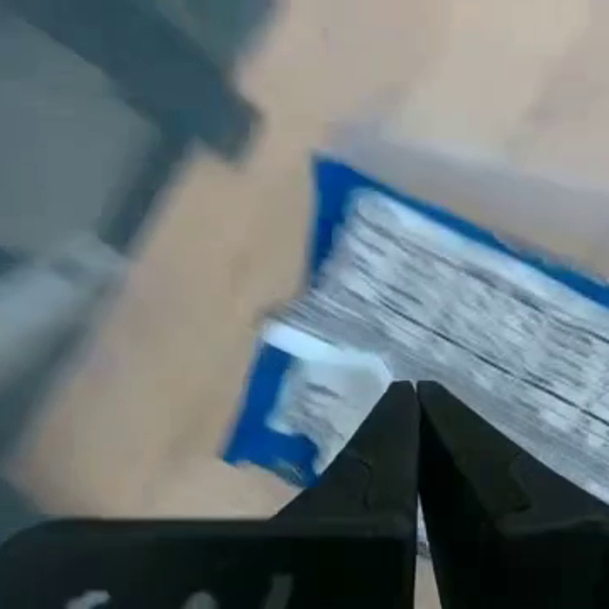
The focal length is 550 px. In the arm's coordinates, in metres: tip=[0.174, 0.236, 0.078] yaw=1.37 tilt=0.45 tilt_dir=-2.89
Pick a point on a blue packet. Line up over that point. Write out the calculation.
Blue packet: pixel (506, 340)
Going straight down, the gripper lands at: (444, 376)
Gap right in the image: about 0.018 m
Gap up in the image: about 0.011 m
Image right, in the arm's axes = (cos(yaw), sin(yaw)) = (cos(1.37), sin(1.37)) = (0.199, 0.980)
Image up, in the arm's axes = (-sin(yaw), cos(yaw)) = (-0.980, 0.199)
Move = gap right * image right + gap up * image up = 0.018 * (0.199, 0.980) + 0.011 * (-0.980, 0.199) = (-0.007, 0.020) m
Target = tip + move = (0.174, 0.236) + (-0.007, 0.020) = (0.167, 0.256) m
Distance to move = sqrt((-0.007)^2 + 0.020^2) = 0.021 m
Lined up before the move (within 0.02 m)? 0.021 >= 0.02, so no
